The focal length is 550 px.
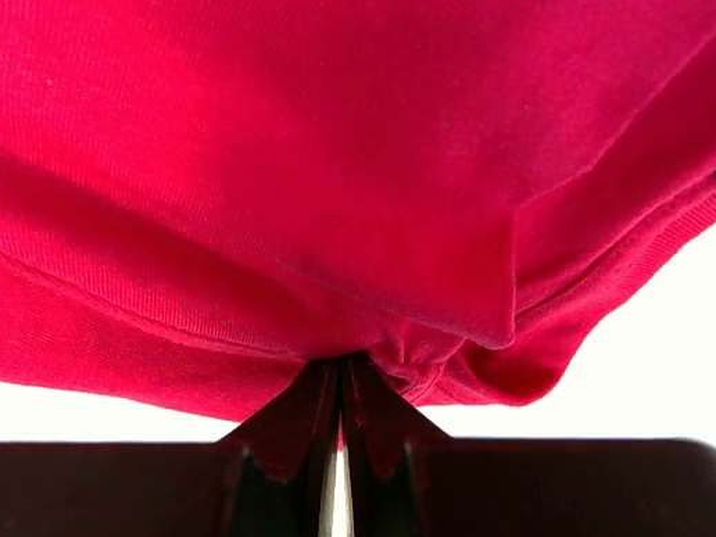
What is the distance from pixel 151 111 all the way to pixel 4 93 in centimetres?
2.0

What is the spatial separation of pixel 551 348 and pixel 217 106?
10.0cm

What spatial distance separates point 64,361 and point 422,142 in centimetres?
8.4

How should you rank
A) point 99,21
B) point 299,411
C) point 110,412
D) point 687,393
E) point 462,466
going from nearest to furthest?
point 462,466 → point 99,21 → point 299,411 → point 110,412 → point 687,393

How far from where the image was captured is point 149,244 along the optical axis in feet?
0.309

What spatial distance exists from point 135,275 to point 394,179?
0.048 m

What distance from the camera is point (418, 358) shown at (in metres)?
0.120

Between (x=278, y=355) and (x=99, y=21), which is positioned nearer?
(x=99, y=21)

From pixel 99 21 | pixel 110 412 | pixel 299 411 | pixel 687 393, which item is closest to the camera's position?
pixel 99 21

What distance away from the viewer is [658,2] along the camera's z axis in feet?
0.258

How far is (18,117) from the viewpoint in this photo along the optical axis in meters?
0.077

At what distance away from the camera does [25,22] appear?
0.221 feet

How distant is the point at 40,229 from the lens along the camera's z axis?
0.284 feet

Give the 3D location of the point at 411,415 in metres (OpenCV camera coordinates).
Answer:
(0.009, 0.024, 0.090)

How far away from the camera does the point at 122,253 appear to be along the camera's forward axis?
0.093 meters

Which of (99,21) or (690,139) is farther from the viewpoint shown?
(690,139)

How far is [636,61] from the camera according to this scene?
0.279ft

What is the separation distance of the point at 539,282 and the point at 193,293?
0.070 meters

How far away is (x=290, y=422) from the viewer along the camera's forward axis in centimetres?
8.7

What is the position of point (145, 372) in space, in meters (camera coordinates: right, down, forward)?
(-0.046, 0.023, 0.117)

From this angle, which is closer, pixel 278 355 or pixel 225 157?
pixel 225 157

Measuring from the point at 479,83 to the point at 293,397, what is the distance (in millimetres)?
61

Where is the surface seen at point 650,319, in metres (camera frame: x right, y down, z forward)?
(0.085, 0.015, 0.161)
